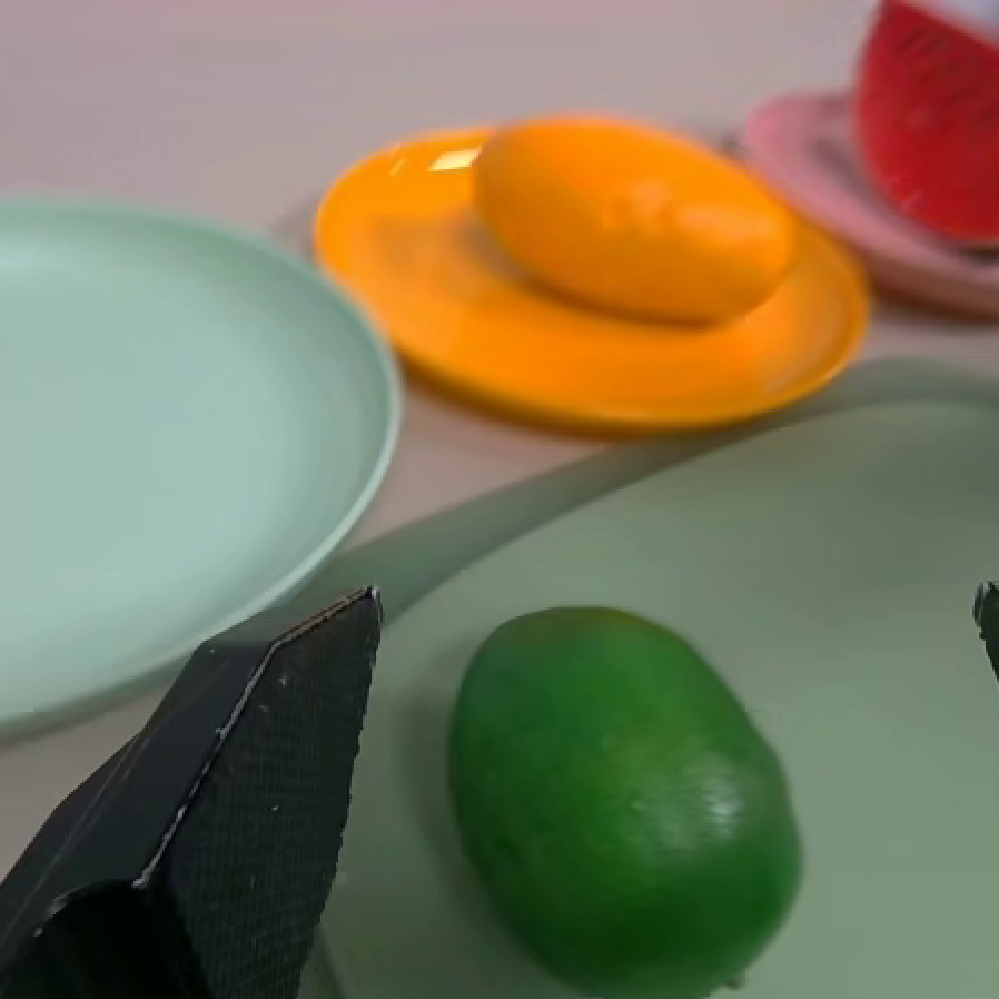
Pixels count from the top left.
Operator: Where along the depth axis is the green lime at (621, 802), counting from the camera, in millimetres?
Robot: 140 millimetres.
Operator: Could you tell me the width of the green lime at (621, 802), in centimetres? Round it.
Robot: 5 centimetres.
